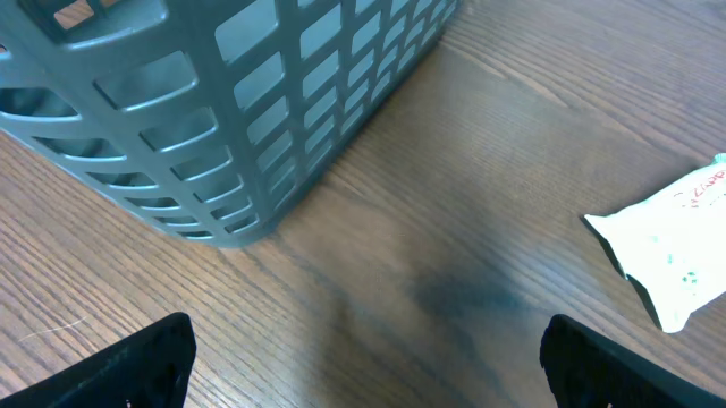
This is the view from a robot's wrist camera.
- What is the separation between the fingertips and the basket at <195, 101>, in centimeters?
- Distance is 8.6 cm.
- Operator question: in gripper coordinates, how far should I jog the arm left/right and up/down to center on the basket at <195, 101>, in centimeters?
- The alignment correction needed for the basket at <195, 101> in gripper coordinates is 5.2 cm left and 5.1 cm up.
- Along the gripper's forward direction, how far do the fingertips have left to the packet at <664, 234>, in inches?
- It's 5.5 in.
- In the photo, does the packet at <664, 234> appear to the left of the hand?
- No
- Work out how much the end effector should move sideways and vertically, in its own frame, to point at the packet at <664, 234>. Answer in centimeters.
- Move the gripper 19.9 cm right and 5.2 cm down.
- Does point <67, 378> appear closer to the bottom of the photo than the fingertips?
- Yes.
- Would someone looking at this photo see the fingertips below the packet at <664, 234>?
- Yes.
